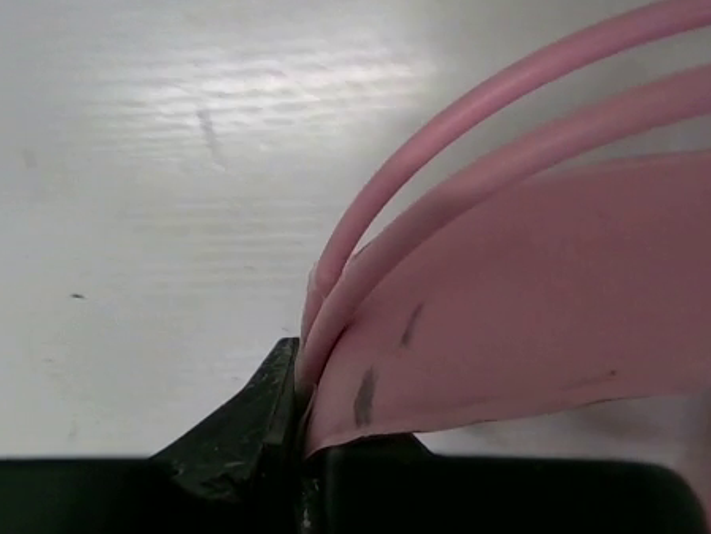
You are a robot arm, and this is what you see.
pixel (182, 417) distance to camera (cm):
22.7
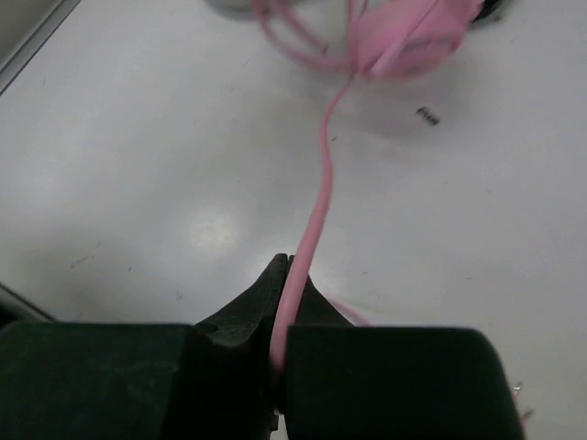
pixel (119, 244) distance to camera (cm):
40.4
